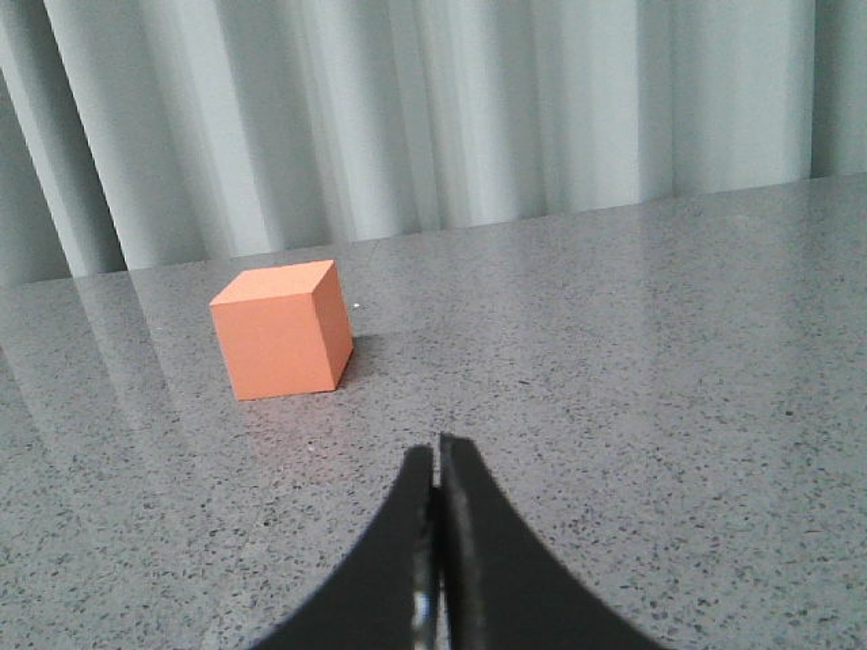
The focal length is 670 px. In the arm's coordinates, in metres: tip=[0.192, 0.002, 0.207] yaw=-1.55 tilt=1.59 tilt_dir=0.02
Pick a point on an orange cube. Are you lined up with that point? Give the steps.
Orange cube: pixel (281, 321)
Going straight down, the gripper lands: below the image
Gap right in the image ≈ -0.098 m
Gap up in the image ≈ 0.253 m
Image right, in the arm's axes = (cos(yaw), sin(yaw)) = (cos(-1.55), sin(-1.55)) = (0.021, -1.000)
Image up, in the arm's axes = (-sin(yaw), cos(yaw)) = (1.000, 0.021)
Move = gap right * image right + gap up * image up = -0.098 * (0.021, -1.000) + 0.253 * (1.000, 0.021) = (0.251, 0.103) m
Goal = tip + move = (0.192, 0.002) + (0.251, 0.103) = (0.443, 0.105) m
Length of the move = sqrt(0.251^2 + 0.103^2) = 0.271 m
Lined up (within 0.02 m)? 0.271 >= 0.02, so no
